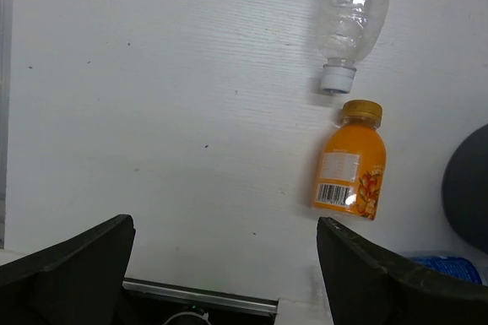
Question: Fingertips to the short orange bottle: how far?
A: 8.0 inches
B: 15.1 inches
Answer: A

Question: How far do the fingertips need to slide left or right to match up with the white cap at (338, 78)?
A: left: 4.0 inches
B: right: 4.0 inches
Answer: B

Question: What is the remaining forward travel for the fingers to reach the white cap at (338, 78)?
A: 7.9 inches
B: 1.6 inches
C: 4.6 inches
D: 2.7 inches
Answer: A

